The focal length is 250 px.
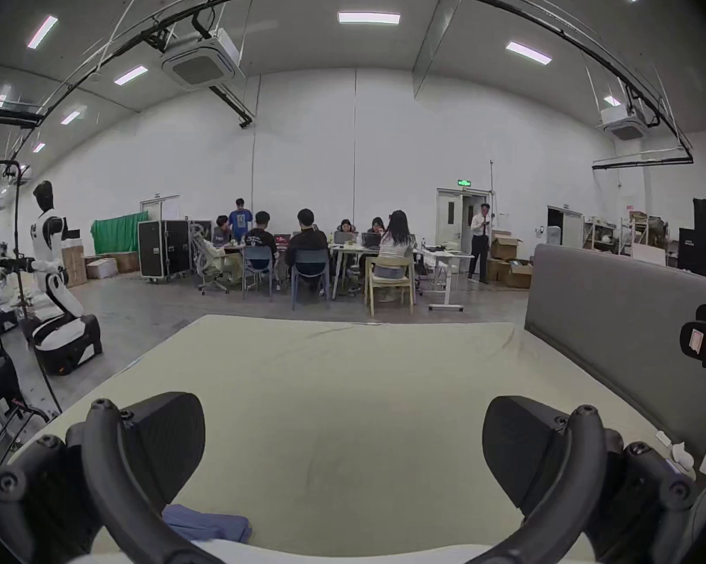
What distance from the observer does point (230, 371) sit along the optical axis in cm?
85.7

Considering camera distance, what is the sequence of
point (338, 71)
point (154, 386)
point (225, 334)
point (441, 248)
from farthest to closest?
point (338, 71) → point (441, 248) → point (225, 334) → point (154, 386)

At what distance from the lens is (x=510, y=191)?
5682 mm

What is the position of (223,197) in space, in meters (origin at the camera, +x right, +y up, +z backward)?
(-3.381, 2.219, -5.719)

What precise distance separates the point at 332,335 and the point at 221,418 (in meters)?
0.723

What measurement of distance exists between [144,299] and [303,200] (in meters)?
4.110

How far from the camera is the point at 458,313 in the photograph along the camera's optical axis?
314.5cm

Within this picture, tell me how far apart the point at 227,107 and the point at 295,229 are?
4.104m

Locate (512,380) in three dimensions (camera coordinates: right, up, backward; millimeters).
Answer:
(615, -382, -788)

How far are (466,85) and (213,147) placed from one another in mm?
7212

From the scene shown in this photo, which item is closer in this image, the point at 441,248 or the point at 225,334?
the point at 225,334

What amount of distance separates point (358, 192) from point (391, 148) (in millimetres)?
1396

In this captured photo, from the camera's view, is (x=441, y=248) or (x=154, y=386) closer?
(x=154, y=386)

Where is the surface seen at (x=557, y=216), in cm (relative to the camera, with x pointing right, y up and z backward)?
(643.7, 200.1, -595.8)

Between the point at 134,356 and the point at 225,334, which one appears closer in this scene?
the point at 225,334

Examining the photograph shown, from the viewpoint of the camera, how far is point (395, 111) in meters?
5.267

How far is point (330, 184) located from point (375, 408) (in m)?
5.709

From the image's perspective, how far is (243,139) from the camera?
5.396 meters

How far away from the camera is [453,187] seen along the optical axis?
568.4cm

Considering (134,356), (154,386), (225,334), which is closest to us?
(154,386)

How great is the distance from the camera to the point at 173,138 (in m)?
5.264

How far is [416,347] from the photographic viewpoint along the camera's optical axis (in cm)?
112.3

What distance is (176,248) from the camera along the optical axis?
14.576 feet
